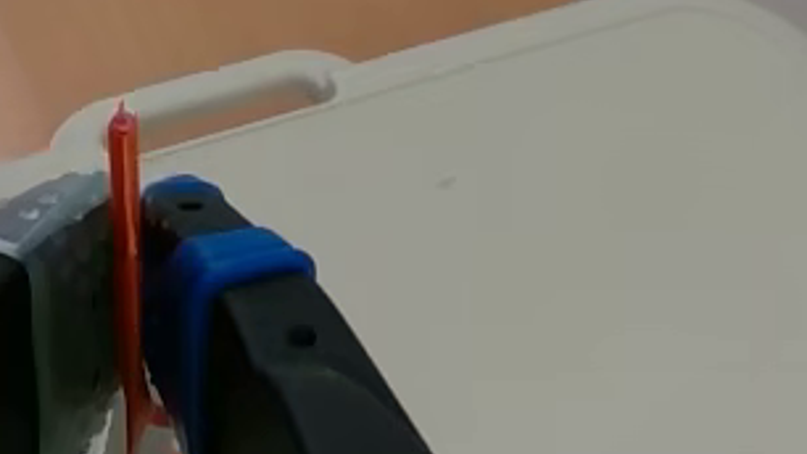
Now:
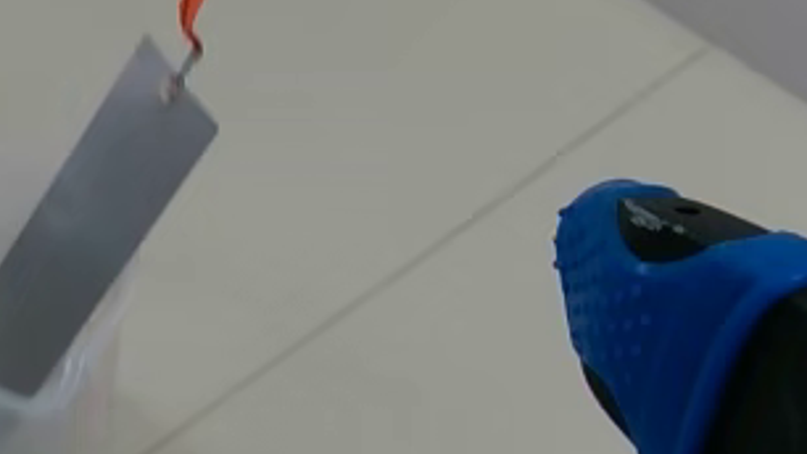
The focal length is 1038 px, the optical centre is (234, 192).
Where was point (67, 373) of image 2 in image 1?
out of view
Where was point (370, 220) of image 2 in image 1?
out of view
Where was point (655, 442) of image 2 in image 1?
on the gripper
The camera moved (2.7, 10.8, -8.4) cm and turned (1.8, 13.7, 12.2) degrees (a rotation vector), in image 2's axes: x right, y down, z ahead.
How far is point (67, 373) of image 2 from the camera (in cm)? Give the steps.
In image 1: out of view, so can't triangulate
Estimated depth ≈ 27.7 cm
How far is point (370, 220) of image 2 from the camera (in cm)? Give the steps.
In image 1: out of view, so can't triangulate
Estimated depth ≈ 42.4 cm
